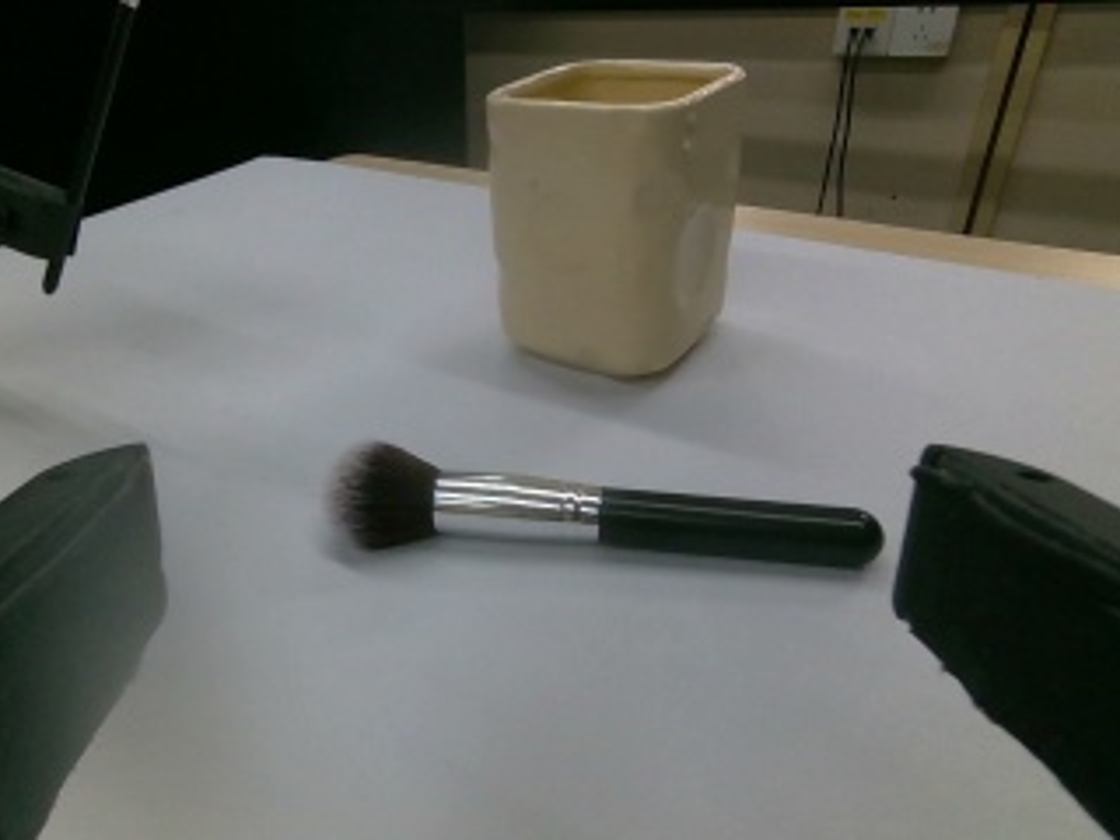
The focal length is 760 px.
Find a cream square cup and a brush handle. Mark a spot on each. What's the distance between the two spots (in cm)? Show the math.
Cream square cup: at (614, 131), depth ≈ 25.5 cm
Brush handle: at (810, 533), depth ≈ 21.2 cm
Gap in the image plane ≈ 13.7 cm
Depth gap = 25.5 - 21.2 = 4.3 cm
Straight-line distance = √(gap in the image plane² + depth gap²) = √(13.7² + 4.3²) = 14.4 cm
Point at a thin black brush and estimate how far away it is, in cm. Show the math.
Position in the image: (393, 498)
Edges: (333, 493), (868, 514)
Span in the image = √((868 - 333)² + (514 - 493)²) = 535 px
Actual span ≈ 15.6 cm
Depth = focal length × actual span / span in the image = 760 × 15.6 / 535 = 22.2 cm
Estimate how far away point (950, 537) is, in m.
0.08
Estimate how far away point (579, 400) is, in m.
0.30
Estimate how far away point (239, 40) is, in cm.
102.6
